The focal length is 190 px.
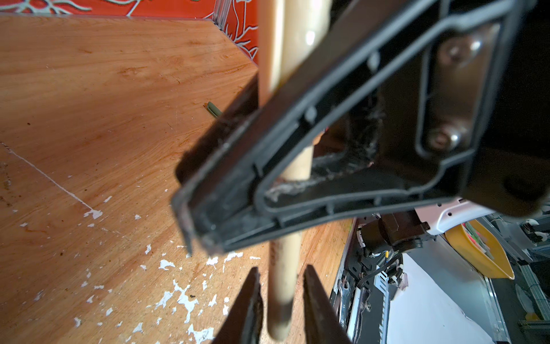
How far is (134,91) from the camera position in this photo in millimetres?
365

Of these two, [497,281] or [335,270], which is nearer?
[335,270]

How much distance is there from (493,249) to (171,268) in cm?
106.9

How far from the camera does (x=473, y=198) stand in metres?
0.06

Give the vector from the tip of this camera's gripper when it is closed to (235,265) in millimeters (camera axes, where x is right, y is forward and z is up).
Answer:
(-66, 200, -93)

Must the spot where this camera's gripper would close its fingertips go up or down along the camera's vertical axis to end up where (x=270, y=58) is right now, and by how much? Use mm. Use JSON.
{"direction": "up", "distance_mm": 72}

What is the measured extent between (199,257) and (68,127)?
261 millimetres

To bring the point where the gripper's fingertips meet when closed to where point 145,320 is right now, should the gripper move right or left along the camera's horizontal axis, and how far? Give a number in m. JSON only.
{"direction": "left", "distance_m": 0.152}

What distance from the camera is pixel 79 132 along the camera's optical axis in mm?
284

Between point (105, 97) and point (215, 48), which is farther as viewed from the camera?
point (215, 48)

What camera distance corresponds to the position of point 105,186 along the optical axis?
0.873 feet

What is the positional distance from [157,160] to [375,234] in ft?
1.45

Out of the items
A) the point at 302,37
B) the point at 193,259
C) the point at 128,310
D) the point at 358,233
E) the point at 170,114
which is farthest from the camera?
the point at 358,233

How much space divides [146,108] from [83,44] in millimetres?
169

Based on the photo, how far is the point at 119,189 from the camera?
27.2 cm

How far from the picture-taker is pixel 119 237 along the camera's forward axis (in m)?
0.24

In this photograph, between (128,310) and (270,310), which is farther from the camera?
(128,310)

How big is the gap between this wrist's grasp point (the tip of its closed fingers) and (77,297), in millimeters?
252

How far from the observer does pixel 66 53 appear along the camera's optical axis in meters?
0.34

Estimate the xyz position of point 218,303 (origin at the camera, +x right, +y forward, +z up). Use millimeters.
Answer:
(-83, 260, -174)

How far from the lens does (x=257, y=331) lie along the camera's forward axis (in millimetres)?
79

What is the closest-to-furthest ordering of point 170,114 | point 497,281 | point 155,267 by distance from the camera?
point 155,267 < point 170,114 < point 497,281

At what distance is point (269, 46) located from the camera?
4.0 cm

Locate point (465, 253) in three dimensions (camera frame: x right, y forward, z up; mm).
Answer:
(626, 650, -280)

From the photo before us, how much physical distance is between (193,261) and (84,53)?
0.41 meters

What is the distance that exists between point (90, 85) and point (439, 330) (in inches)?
32.79

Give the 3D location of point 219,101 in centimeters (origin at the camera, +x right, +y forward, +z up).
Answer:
(-14.5, 46.5, 14.4)
